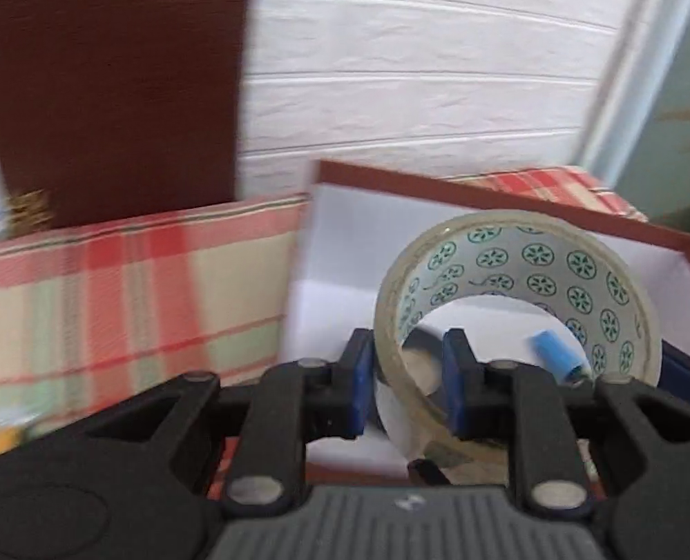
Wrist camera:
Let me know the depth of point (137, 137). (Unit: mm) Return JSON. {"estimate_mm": 353}
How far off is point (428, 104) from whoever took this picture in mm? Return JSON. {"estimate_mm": 485}
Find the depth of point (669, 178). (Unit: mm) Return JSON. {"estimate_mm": 798}
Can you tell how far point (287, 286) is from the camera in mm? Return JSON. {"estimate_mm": 356}
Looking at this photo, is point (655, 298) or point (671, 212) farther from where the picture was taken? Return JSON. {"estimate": "point (671, 212)"}
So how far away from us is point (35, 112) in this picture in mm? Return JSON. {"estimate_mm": 303}
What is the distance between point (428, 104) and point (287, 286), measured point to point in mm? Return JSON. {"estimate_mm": 250}
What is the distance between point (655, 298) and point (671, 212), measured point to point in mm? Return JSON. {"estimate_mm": 716}
